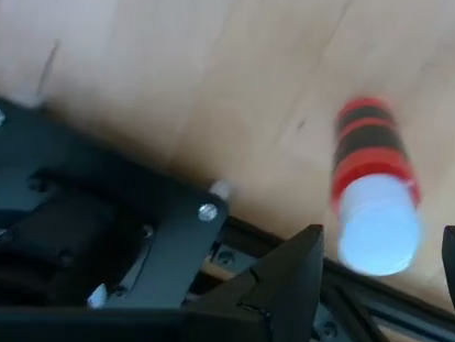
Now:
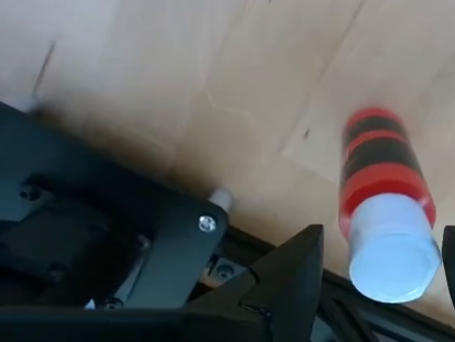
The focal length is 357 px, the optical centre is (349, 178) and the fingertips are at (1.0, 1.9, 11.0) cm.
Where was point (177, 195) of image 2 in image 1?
[178, 186]
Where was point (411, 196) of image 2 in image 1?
[398, 177]
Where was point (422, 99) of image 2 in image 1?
[410, 88]
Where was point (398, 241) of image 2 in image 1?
[383, 218]
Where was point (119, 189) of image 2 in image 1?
[123, 181]
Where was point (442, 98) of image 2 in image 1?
[429, 87]
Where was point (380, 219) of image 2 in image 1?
[367, 197]
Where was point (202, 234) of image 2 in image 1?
[203, 224]
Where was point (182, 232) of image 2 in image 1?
[184, 222]
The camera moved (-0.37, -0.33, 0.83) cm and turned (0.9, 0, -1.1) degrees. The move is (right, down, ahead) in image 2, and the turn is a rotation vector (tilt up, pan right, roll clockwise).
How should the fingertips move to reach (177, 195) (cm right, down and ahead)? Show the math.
Same point in image 1: (178, 186)
Lens distortion: small
With the camera's turn undone = (178, 186) rotated by (-0.9, 0, 1.1) degrees = (178, 188)
Parallax in y = 188 - 195 = -7 px, too small to triangulate
Estimated depth ≈ 17.8 cm
Right of the camera = (x - centre x) × depth / focal length = (177 - 349) × 17.8 / 357 = -8.6 cm
Down from the camera = (y - centre y) × depth / focal length = (195 - 178) × 17.8 / 357 = 0.8 cm
From the fingertips = (right, down, depth) - fingertips = (-8.6, 0.8, 17.8) - (1.0, 1.9, 11.0) = (-9.6, -1.1, 6.8) cm
Would the fingertips close on that exact spot? no
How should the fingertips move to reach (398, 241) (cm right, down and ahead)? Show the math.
Same point in image 1: (383, 218)
Lens distortion: small
With the camera's turn undone = (383, 218) rotated by (-0.9, 0, 1.1) degrees = (382, 224)
Parallax in y = 224 - 241 = -17 px
Pixels from centre = 224 - 178 = 46 px
Depth = (focal length × move down - pixels from centre × move ahead) / parallax = (357 × (-0.33) - 46 × 0.83) / (-17) = (-117.81 - 38.18) / (-17) = -155.99 / (-17) = 9.2 cm
Right of the camera = (x - centre x) × depth / focal length = (398 - 349) × 9.2 / 357 = 1.3 cm
Down from the camera = (y - centre y) × depth / focal length = (241 - 178) × 9.2 / 357 = 1.6 cm
From the fingertips = (right, down, depth) - fingertips = (1.3, 1.6, 9.2) - (1.0, 1.9, 11.0) = (0.3, -0.3, -1.8) cm
Would the fingertips close on that exact spot? yes
